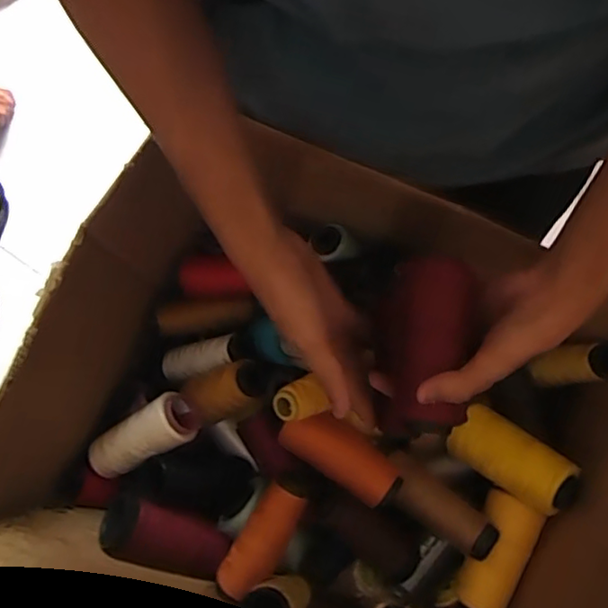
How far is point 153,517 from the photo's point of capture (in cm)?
49.5

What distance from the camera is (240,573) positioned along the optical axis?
1.628 feet

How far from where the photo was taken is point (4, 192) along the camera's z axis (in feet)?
4.12

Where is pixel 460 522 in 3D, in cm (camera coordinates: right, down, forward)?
(13.2, 18.4, 49.5)

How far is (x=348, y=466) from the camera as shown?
0.50 meters

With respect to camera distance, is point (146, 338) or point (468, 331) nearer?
point (468, 331)

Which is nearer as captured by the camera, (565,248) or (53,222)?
(565,248)

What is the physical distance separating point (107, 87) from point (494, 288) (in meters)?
1.35

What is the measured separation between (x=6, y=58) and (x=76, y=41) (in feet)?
0.56

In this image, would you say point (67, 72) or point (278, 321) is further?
point (67, 72)

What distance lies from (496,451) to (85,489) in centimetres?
37.4

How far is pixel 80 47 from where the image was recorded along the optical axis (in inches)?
56.84

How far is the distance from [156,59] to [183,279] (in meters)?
0.29

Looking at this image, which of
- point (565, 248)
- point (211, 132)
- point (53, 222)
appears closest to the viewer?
point (211, 132)

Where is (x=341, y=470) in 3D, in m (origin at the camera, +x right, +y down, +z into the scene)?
(0.032, 0.143, 0.502)

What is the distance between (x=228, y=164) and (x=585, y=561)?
39.0 cm

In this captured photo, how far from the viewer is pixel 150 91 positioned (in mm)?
325

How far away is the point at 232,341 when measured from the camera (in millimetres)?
568

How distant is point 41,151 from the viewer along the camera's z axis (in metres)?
1.37

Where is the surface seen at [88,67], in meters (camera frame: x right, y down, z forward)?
(-0.535, -0.588, 1.458)

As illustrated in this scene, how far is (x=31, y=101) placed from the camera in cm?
137.0

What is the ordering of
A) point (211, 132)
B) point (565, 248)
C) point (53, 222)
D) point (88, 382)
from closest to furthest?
point (211, 132)
point (565, 248)
point (88, 382)
point (53, 222)

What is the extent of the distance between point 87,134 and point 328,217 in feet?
3.75
